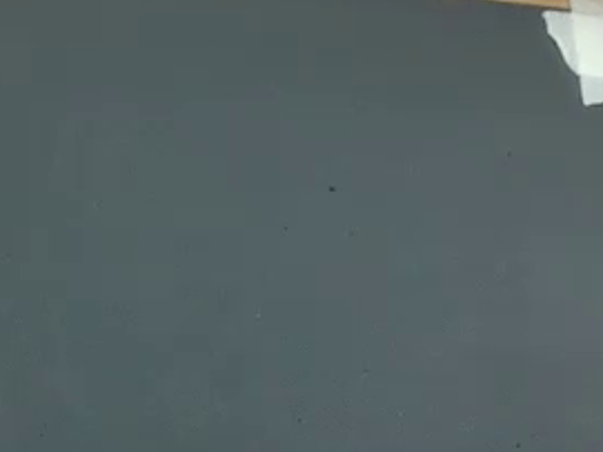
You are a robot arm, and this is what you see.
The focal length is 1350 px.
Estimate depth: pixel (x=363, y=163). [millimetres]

393 millimetres.

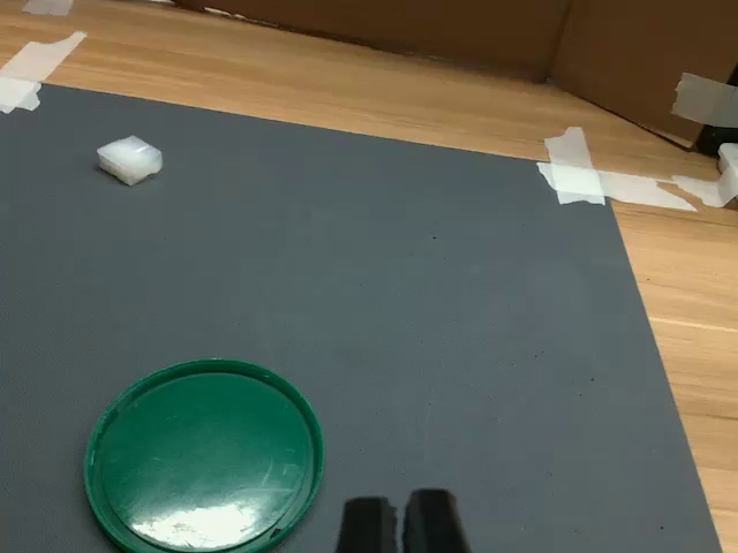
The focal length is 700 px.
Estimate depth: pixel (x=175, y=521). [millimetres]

239 millimetres.

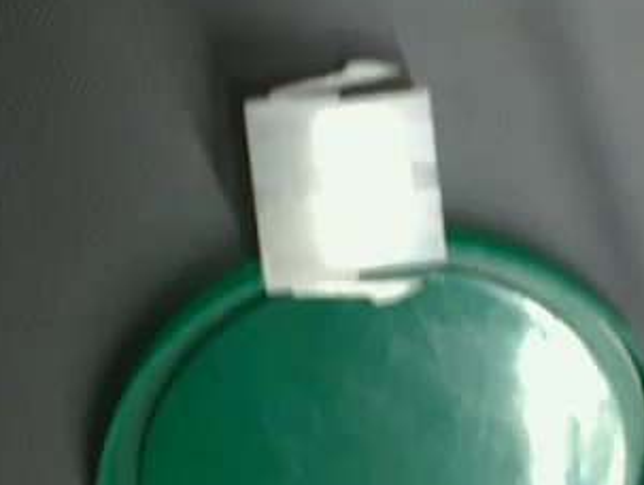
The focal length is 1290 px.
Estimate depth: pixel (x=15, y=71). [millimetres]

179 millimetres.

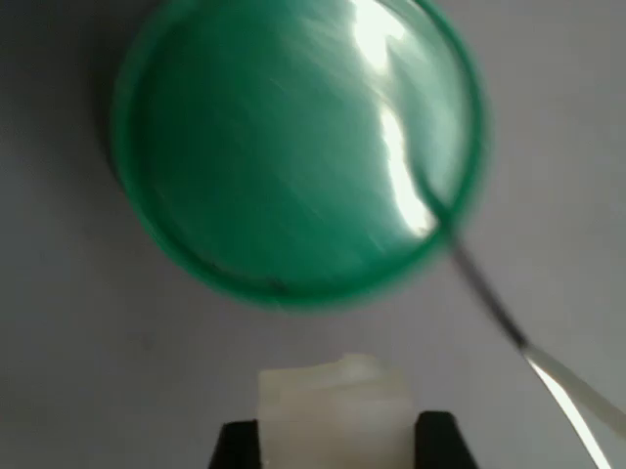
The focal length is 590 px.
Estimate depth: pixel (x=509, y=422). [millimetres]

218 millimetres.

